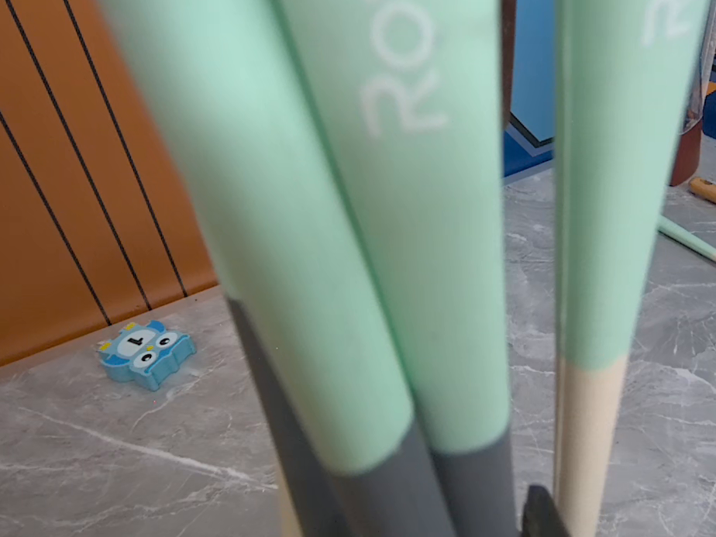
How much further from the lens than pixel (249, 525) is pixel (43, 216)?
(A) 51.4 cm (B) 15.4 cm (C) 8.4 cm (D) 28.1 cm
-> B
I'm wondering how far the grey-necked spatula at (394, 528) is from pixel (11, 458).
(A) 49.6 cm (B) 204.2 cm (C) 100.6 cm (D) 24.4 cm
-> A
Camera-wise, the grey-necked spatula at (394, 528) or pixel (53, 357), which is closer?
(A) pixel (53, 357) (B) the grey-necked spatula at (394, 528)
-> B
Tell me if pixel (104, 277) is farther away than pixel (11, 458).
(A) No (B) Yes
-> B
